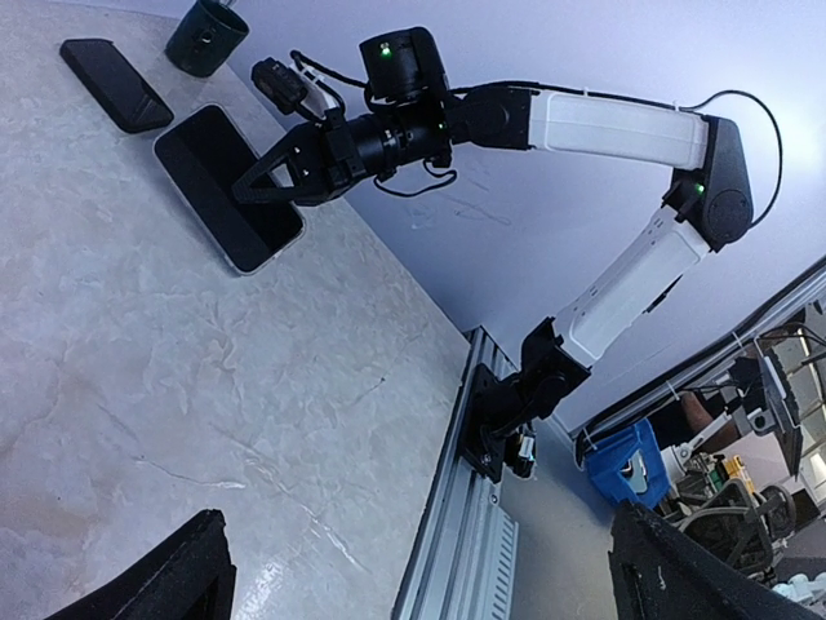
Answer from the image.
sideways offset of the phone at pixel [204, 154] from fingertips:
Left by 6.9 inches
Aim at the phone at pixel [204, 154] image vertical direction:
Up
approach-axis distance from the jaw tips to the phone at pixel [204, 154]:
11.9 inches
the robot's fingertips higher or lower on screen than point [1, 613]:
Higher
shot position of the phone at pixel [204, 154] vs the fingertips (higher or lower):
Higher
